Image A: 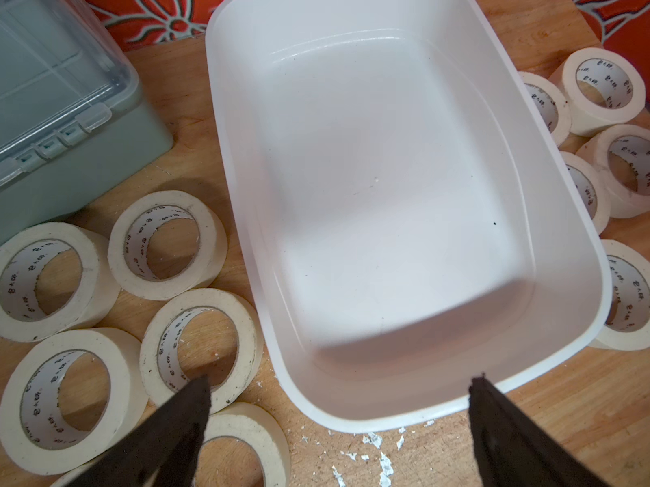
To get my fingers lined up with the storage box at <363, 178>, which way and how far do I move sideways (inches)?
Right 1.5 inches.
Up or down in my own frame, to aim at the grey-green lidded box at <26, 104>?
Up.
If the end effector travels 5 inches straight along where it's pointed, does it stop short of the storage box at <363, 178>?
Yes.
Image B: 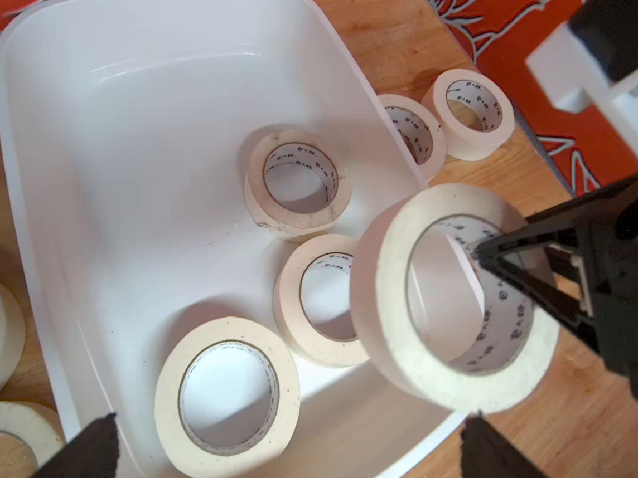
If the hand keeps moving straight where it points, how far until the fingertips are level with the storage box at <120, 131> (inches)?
13.7 inches.
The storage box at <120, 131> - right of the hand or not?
No.
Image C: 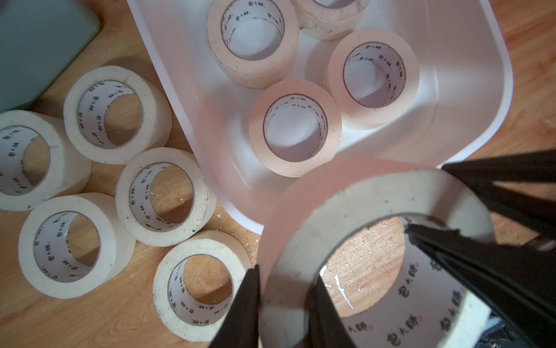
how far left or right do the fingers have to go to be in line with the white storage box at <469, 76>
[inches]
Right 8.4 inches.
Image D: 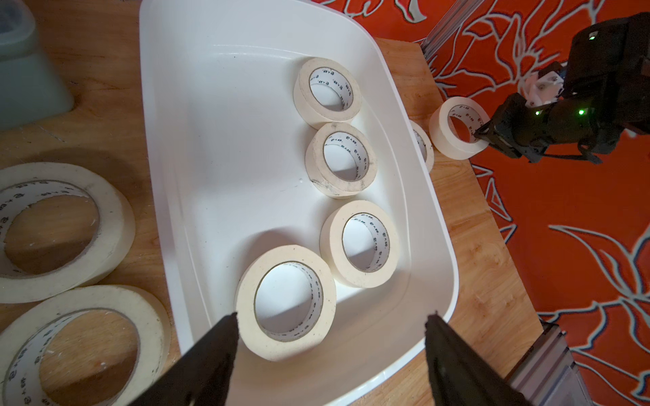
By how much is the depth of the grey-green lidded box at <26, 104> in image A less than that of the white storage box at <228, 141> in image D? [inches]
4.7 inches.
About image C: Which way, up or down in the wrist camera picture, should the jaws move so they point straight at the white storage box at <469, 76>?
Up.
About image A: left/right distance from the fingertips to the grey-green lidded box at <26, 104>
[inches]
Left 9.1 inches.
